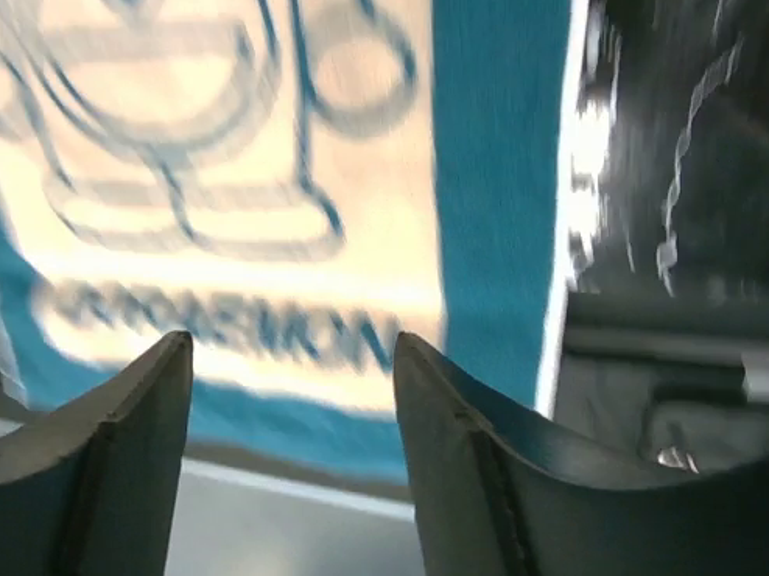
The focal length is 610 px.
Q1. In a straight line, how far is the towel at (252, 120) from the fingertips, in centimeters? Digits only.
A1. 14.9

